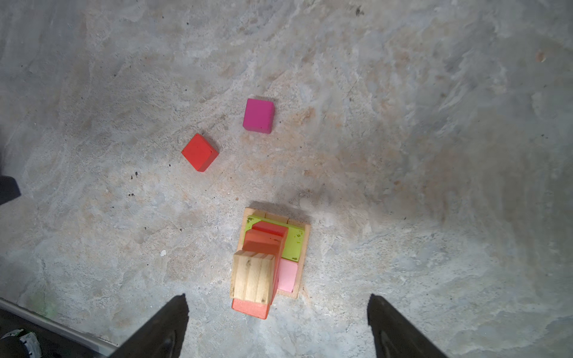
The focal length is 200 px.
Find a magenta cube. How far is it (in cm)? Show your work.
Pixel: (259, 112)
Edges: (245, 113), (272, 118)
Size in pixels = √((272 - 245)² + (118 - 113)²) = 27 px
True size ≈ 3.2 cm
Depth = focal length · true size / size in pixels = 200 · 3.2 / 27 = 23.7 cm
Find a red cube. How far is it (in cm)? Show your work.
Pixel: (198, 152)
Edges: (188, 142), (210, 163)
Size in pixels = √((210 - 188)² + (163 - 142)²) = 30 px
True size ≈ 3.4 cm
Depth = focal length · true size / size in pixels = 200 · 3.4 / 30 = 22.7 cm
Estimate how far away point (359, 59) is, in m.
0.220
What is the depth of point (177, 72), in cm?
25.8
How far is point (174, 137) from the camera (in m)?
0.257
